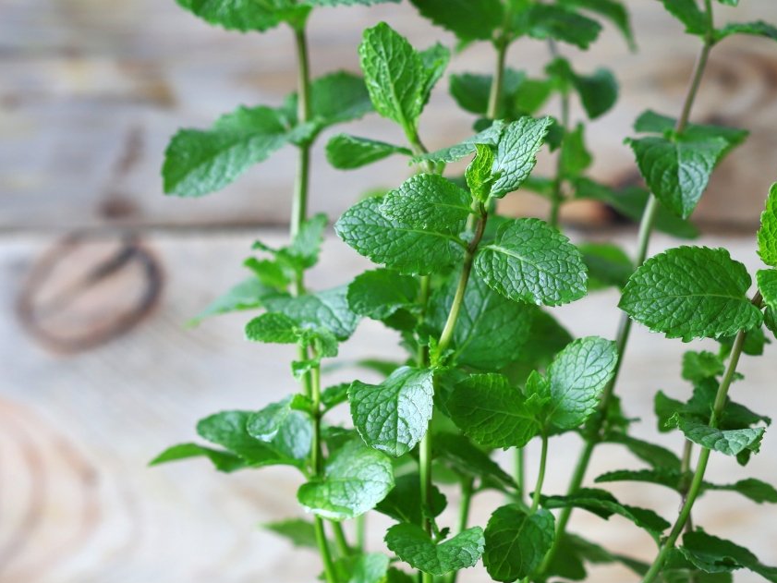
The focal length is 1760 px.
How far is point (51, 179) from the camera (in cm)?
66.0
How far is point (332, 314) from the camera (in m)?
0.416
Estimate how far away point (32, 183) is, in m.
0.660
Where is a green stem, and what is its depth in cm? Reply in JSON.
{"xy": [313, 378], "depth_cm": 42.6}
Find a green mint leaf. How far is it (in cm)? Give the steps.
Position in the image: (224, 150)
Edges: (163, 181), (293, 115)
Apparent size = sqrt((293 - 163)^2 + (181 - 115)^2) = 146 px
Physical size ≈ 3.8 cm
Distance from the camera = focal length * physical size / apparent size = 1760 * 3.8 / 146 = 45.8 cm
